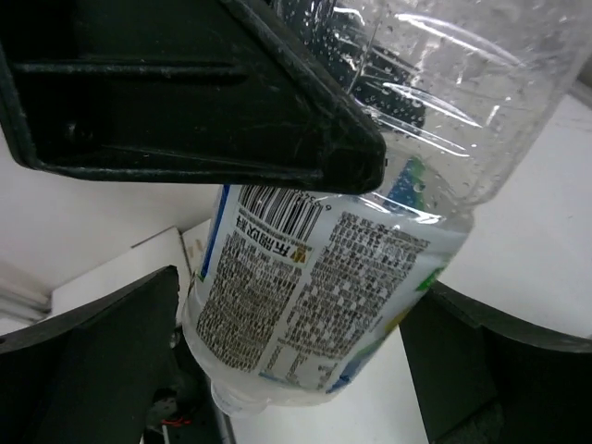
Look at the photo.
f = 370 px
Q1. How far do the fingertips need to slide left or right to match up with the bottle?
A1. 0.3 inches to the right, approximately.

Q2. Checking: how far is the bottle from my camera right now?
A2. 3.8 inches.

